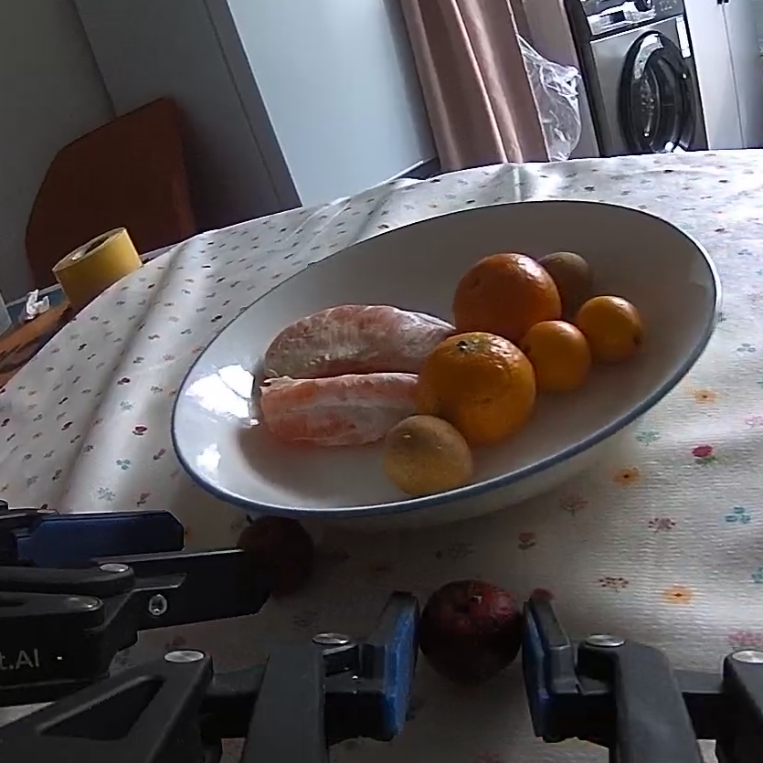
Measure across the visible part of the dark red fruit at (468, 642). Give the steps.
Actual span ≈ 2.0 cm
Edge pixels: (463, 683), (476, 581)
Span in the image = √((476 - 463)² + (683 - 581)²) = 103 px
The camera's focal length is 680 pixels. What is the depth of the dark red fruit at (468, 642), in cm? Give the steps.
Depth = focal length · actual span / span in the image = 680 · 2.0 / 103 = 13.2 cm
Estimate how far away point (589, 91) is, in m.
1.487
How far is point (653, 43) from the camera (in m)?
1.601
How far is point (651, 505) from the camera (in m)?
0.198
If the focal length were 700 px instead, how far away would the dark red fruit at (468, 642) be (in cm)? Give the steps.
Depth = focal length · actual span / span in the image = 700 · 2.0 / 103 = 13.6 cm
